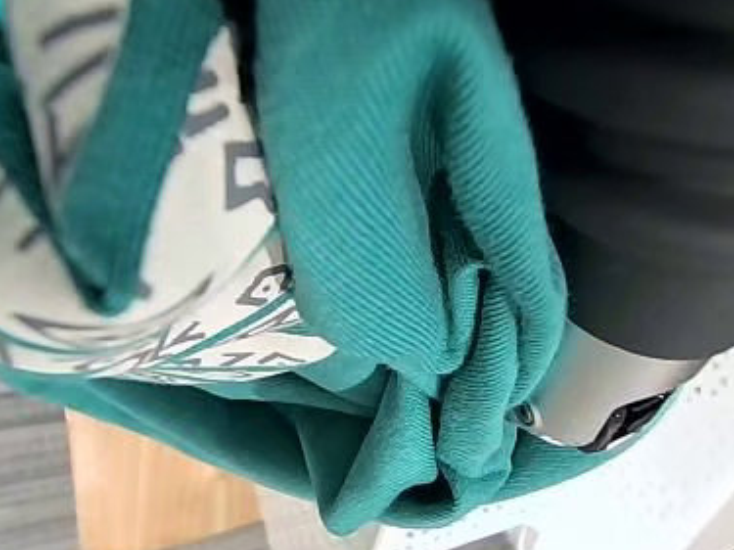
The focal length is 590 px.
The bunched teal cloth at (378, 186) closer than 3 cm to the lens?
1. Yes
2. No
2.
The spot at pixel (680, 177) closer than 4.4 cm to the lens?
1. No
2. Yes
1.
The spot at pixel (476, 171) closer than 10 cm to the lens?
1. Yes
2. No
1.
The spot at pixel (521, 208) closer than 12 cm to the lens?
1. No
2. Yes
2.
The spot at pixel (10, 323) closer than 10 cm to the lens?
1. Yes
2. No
1.
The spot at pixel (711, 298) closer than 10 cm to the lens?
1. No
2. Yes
2.
